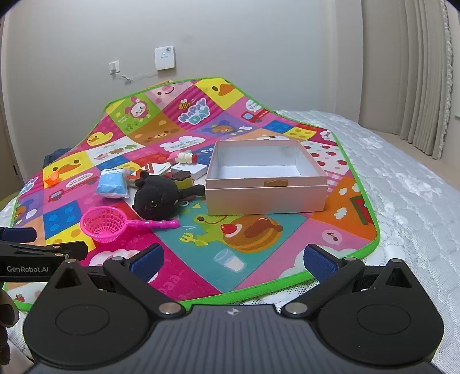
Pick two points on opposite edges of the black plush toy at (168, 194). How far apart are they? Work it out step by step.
Real size ≈ 7.2 cm
Edge pixels: (162, 220), (172, 178)
Size in the image = √((172 − 162)² + (220 − 178)²) = 43 px
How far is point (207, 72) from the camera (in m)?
1.236
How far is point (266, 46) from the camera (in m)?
1.142
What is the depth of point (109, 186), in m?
0.381
